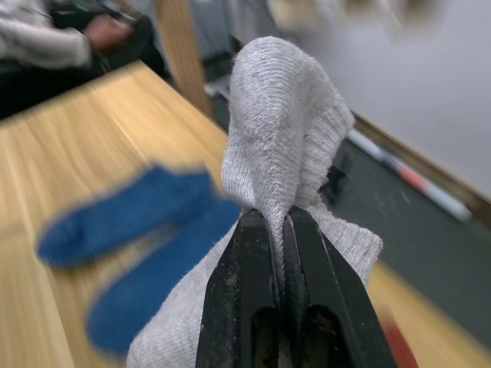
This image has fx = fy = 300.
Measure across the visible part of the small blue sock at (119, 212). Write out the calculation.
True size ≈ 16.9 cm
Endpoints: (40, 243), (209, 179)
Size in the image = √((209 − 40)² + (243 − 179)²) = 181 px
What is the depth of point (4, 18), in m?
0.766
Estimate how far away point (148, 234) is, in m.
0.289
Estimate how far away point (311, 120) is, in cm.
10.0
